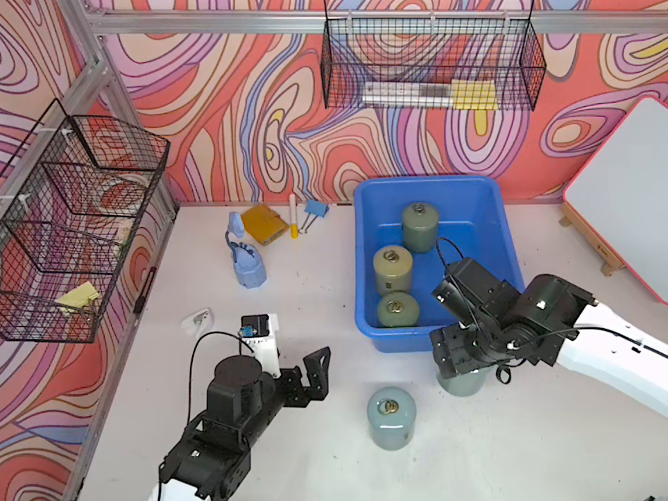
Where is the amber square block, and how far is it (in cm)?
(265, 224), 116.8 cm
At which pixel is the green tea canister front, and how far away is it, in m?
(394, 307), 0.925 m
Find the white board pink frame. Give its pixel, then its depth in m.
(666, 216), 0.988 m
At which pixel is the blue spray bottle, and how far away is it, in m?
(247, 266), 1.023 m
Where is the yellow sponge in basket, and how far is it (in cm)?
(84, 293), 72.7 cm
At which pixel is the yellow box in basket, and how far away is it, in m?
(467, 94), 0.836 m
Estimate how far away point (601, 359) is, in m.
0.476
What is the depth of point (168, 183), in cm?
121.3
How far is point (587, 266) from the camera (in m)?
1.114
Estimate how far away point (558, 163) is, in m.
1.174
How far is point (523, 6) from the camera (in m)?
0.921
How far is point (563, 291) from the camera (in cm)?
52.3
